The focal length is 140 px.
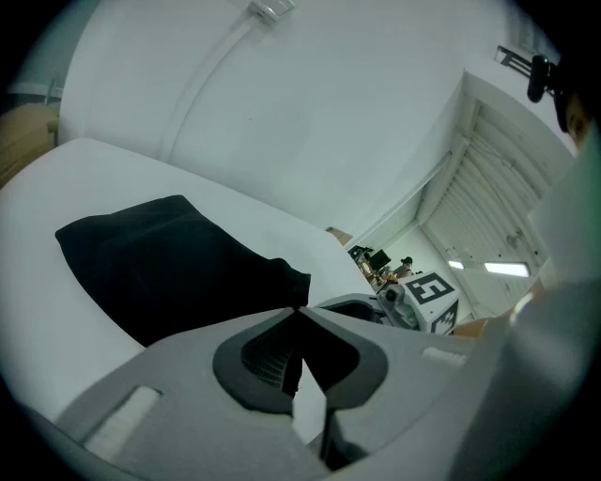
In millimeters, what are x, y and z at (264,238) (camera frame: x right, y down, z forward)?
(-96, 3, 391)

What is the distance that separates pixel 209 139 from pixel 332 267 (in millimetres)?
628

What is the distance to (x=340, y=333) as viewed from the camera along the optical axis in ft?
0.22

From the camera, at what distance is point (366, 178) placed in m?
0.84

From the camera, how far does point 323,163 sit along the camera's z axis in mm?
607

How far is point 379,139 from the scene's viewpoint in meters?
0.61

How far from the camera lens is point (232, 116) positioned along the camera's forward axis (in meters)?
0.31

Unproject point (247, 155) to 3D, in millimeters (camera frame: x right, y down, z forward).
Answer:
(-174, -279, 430)

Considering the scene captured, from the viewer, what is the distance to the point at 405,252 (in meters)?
3.58

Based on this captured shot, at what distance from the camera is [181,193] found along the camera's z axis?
270mm

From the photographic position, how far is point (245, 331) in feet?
0.23

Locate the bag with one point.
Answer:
(169, 263)

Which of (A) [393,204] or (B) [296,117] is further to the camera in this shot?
(A) [393,204]

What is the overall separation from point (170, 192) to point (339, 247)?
787mm

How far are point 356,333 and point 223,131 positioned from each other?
1.706ft

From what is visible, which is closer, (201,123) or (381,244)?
(201,123)

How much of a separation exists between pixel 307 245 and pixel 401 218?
3.26 metres

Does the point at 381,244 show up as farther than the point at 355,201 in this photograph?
Yes
